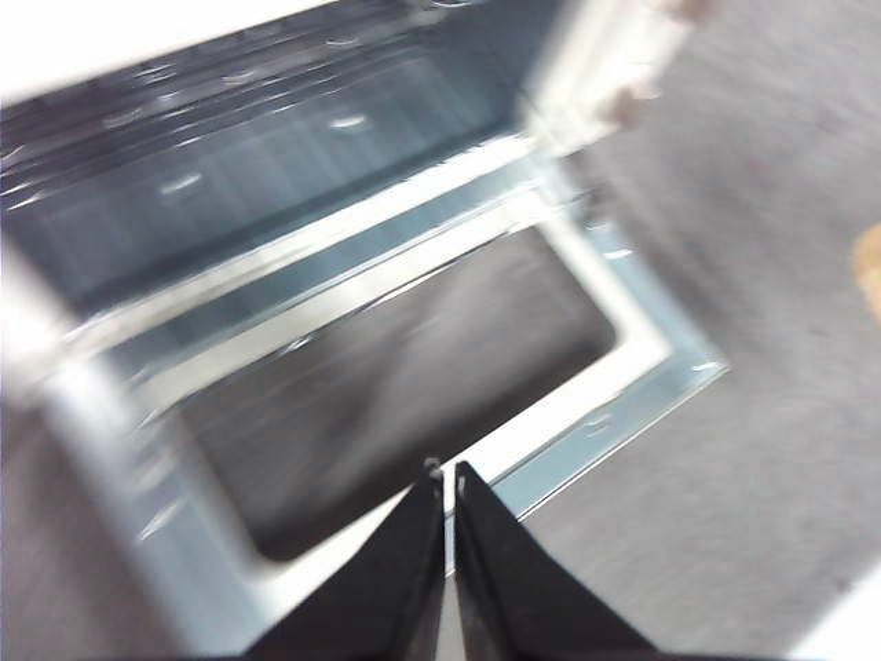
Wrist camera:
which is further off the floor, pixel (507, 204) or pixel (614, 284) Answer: Pixel (614, 284)
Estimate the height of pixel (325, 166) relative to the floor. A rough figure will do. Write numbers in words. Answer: Three centimetres
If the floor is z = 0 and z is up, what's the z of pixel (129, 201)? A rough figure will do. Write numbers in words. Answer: Two centimetres
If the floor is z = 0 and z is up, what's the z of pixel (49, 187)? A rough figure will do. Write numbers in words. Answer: Two centimetres
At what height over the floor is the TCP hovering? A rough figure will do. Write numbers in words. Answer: Twenty centimetres
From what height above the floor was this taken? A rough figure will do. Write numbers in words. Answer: Thirty-three centimetres
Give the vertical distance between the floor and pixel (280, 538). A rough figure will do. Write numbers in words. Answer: Zero centimetres
